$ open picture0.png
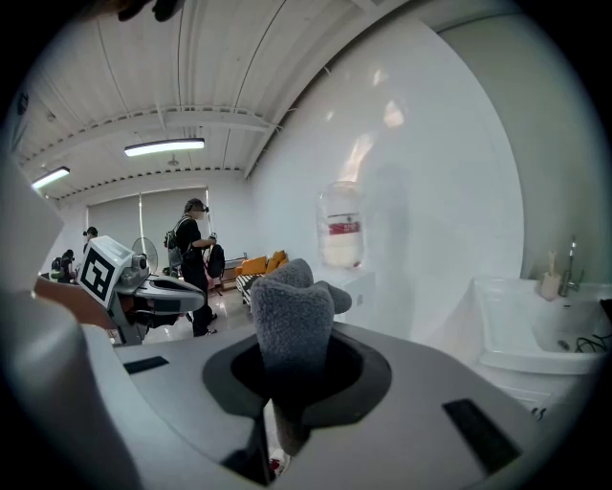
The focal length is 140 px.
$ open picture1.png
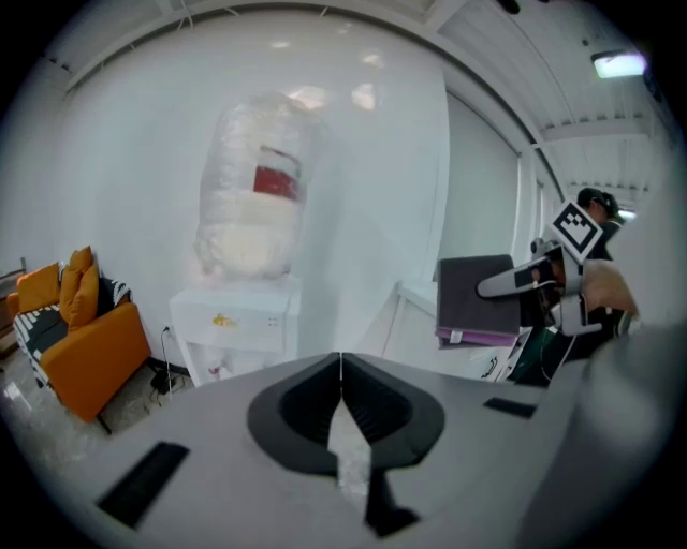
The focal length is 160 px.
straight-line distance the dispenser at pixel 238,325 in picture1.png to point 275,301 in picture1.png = 9 centimeters
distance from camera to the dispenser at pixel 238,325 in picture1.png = 28 centimeters
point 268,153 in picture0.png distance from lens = 229 centimeters
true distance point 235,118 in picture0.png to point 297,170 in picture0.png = 119 centimeters
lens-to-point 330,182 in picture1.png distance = 67 centimeters
